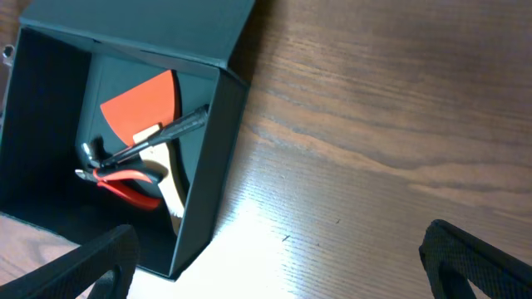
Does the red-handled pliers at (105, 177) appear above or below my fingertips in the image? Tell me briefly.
In the image, the red-handled pliers at (105, 177) is above the fingertips.
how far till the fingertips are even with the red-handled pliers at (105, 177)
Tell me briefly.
7.2 in ahead.
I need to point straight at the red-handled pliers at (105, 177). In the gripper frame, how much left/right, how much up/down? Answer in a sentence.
The sideways and vertical offset from the gripper's axis to the red-handled pliers at (105, 177) is 6.9 in to the left and 3.2 in down.
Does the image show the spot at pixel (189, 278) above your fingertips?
No.
